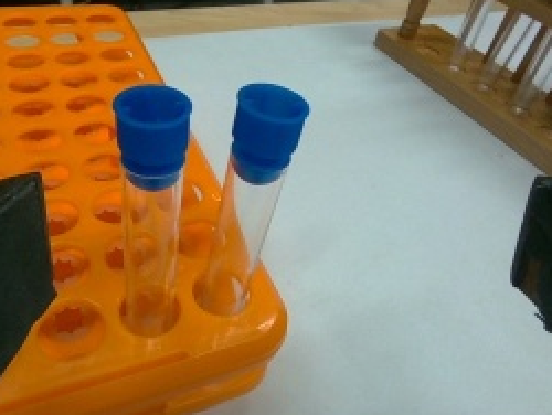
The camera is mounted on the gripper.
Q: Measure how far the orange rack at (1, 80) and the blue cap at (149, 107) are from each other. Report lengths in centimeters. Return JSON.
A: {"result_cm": 15.2}
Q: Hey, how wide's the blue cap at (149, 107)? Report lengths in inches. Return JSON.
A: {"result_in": 0.6}
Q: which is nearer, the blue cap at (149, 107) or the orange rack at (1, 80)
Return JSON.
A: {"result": "blue cap"}
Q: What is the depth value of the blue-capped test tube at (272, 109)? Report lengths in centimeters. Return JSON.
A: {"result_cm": 10.9}
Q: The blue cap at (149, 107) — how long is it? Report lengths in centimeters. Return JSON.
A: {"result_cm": 2.2}
